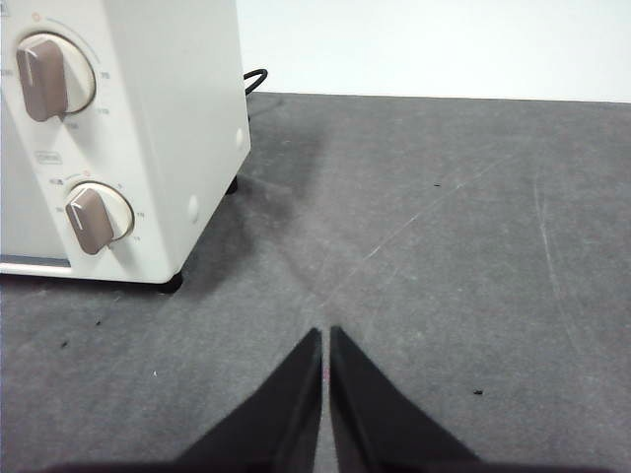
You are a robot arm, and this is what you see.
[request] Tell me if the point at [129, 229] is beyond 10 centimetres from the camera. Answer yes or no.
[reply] Yes
